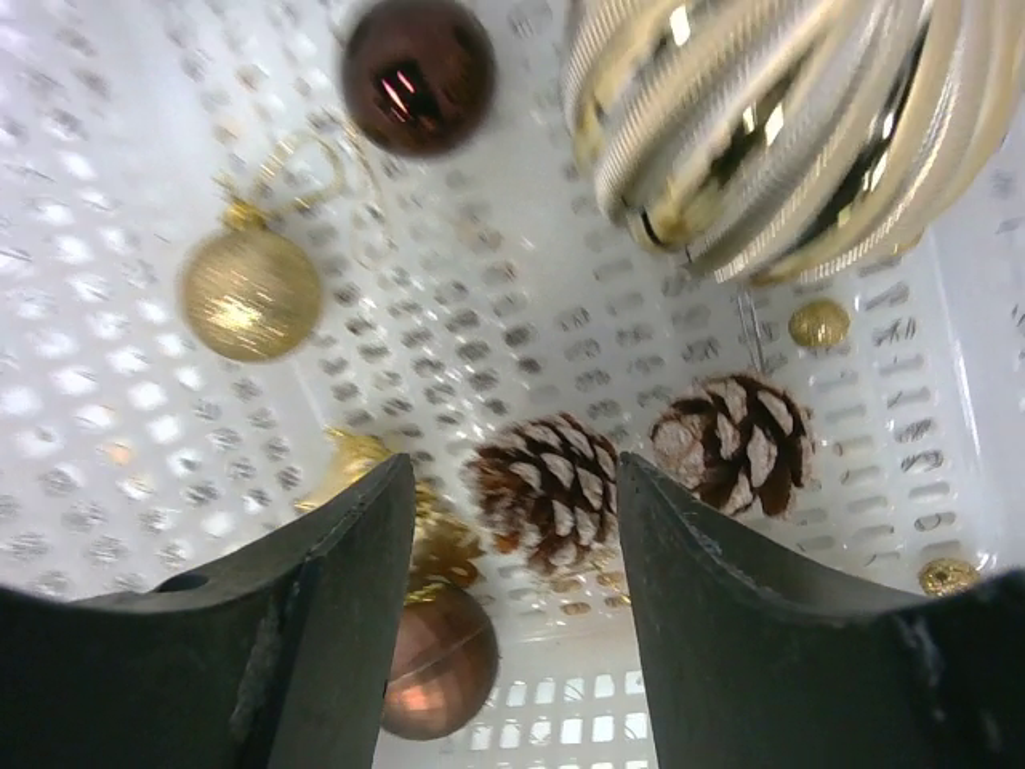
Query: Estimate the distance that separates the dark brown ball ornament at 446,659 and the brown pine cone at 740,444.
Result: 0.103 meters
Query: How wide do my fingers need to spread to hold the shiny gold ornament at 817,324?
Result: 0.015 meters
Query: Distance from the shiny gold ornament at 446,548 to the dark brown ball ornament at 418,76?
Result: 0.144 meters
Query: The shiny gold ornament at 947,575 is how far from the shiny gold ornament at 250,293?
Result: 0.209 meters
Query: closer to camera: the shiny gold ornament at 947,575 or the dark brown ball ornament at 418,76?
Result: the dark brown ball ornament
